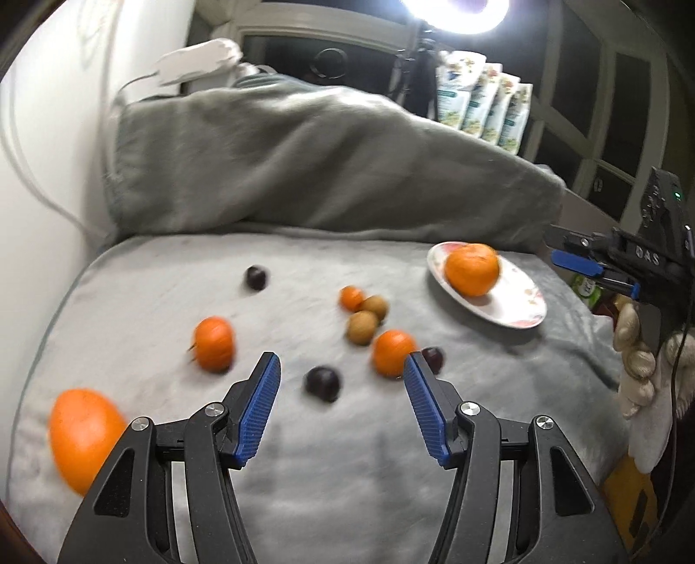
Weighing the spot at x=283, y=284 against the small orange at pixel x=393, y=352 for camera distance, the nearer is the small orange at pixel x=393, y=352.
Seen from the camera, the spot at x=354, y=409 lies at a depth of 0.179 m.
The dark plum at pixel x=322, y=384 lies at roughly 0.178 m from the camera.
